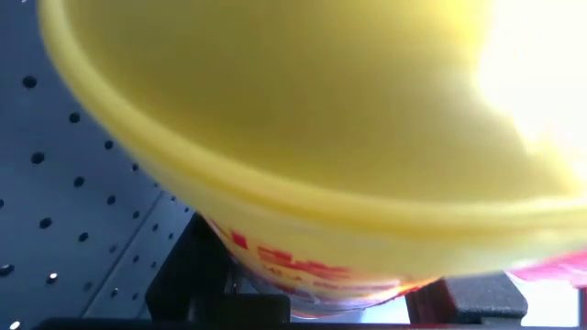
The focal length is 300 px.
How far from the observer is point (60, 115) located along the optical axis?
138 millimetres

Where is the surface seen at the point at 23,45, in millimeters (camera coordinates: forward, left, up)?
(119, 108, 50)

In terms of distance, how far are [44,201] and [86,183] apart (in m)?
0.020

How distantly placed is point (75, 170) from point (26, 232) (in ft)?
0.113

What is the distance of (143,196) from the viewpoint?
200 millimetres

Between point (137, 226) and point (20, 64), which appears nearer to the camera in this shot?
point (20, 64)

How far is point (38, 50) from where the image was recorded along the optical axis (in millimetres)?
124

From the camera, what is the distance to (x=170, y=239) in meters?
0.241

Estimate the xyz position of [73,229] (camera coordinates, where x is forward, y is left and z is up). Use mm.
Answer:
(161, 119, -33)

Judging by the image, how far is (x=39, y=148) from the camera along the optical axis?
134mm

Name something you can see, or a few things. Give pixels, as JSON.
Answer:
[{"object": "yellow lid", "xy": [303, 109]}]

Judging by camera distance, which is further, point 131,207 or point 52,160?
point 131,207

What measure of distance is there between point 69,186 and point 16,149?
0.101 feet

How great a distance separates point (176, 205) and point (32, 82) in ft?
0.419

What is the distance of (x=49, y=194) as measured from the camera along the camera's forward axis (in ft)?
0.473

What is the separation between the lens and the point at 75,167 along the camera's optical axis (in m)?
0.152

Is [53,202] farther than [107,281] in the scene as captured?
No

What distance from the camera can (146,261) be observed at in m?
0.223
